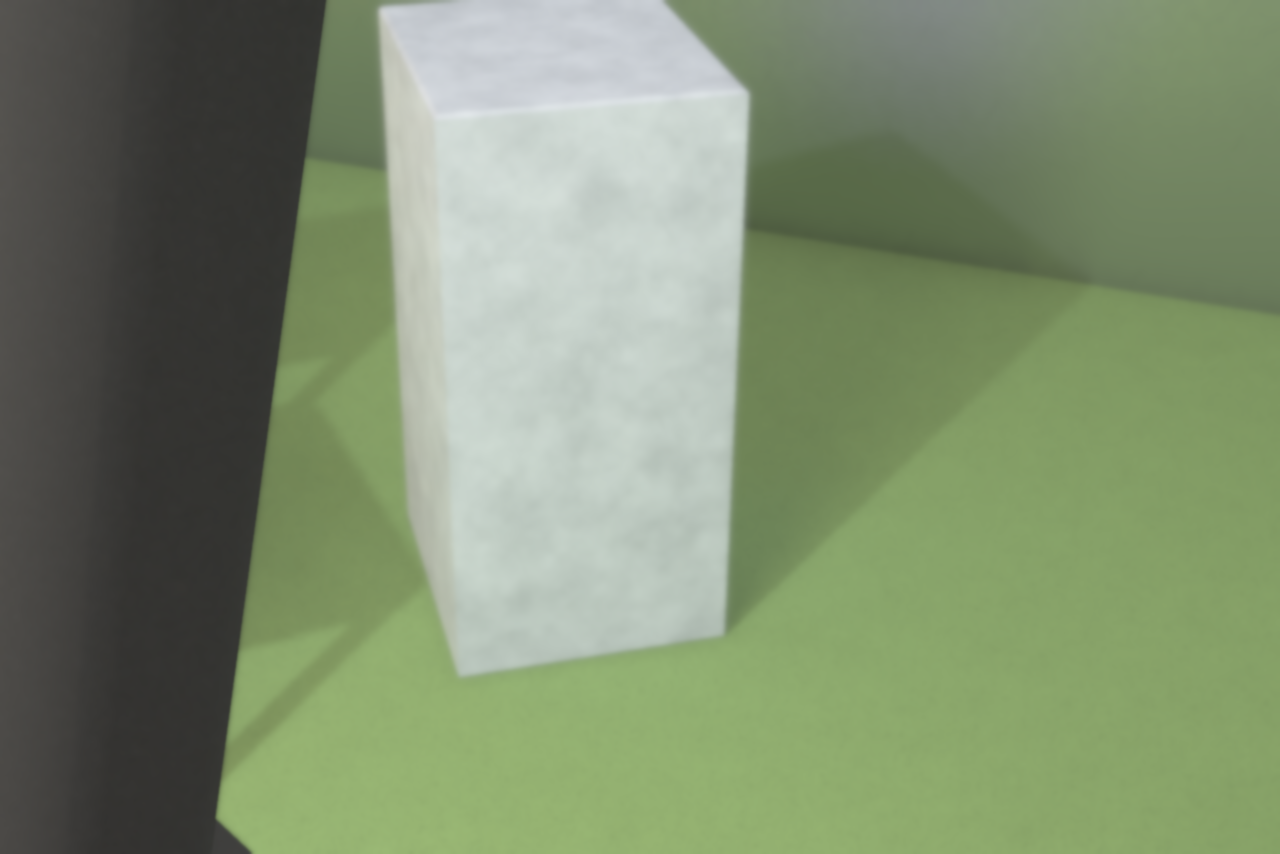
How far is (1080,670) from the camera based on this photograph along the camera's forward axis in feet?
6.95

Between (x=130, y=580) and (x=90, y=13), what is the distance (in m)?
0.10

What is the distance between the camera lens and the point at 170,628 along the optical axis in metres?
0.31

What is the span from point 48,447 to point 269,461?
2246mm

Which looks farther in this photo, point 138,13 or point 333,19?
point 333,19

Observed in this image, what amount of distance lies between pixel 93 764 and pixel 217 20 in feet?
0.45

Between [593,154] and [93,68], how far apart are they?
157.9 centimetres

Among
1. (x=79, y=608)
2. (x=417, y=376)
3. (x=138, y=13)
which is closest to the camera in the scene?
(x=138, y=13)

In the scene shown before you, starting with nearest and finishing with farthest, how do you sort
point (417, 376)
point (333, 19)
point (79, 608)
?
point (79, 608) → point (417, 376) → point (333, 19)

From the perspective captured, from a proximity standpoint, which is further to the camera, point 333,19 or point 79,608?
point 333,19

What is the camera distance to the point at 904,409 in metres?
2.64

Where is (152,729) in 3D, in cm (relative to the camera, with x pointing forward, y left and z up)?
(31.9, 8.4, -5.2)

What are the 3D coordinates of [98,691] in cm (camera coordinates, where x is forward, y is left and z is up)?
(30.8, 9.0, -4.4)

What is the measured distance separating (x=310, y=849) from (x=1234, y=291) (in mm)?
1779

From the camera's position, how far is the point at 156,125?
0.839ft

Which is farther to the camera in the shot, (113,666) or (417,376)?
(417,376)

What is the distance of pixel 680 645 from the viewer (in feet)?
7.05

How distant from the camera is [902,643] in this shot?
2158 mm

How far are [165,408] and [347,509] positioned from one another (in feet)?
6.99

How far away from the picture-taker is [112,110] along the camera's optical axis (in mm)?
252

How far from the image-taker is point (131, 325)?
272mm

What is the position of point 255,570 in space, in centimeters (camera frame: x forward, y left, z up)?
(226.7, 47.2, -17.6)

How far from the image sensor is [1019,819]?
6.239ft
